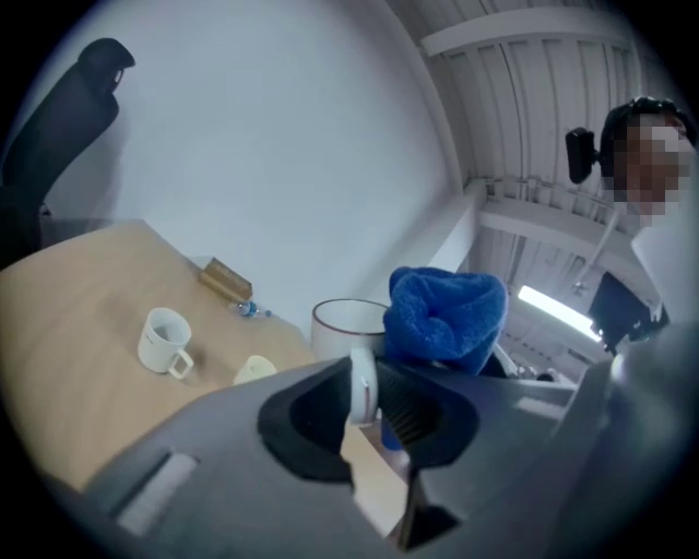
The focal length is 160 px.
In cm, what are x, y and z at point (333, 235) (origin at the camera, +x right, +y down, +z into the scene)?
(-12.3, -24.1, 90.7)

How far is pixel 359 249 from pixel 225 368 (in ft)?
2.976

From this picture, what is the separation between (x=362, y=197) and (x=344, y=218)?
172 millimetres

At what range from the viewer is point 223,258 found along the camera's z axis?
0.624m

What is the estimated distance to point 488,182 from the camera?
1320 millimetres

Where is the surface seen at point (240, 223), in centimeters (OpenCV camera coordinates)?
(-50.3, -24.0, 61.9)

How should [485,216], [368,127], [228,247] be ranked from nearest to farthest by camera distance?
[228,247]
[368,127]
[485,216]

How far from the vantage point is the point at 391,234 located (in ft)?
3.779

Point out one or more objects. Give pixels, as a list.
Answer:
- white ceramic mug [343, 328]

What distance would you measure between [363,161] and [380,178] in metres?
0.162

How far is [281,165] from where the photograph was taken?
0.614 m

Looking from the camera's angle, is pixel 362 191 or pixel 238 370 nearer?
pixel 238 370

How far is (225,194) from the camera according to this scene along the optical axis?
1.759 feet

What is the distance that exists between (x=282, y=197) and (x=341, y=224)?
351mm

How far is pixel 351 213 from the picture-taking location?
914 millimetres

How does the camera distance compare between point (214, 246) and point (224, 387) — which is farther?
point (214, 246)

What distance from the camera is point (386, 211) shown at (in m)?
1.047

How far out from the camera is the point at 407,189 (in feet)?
3.551
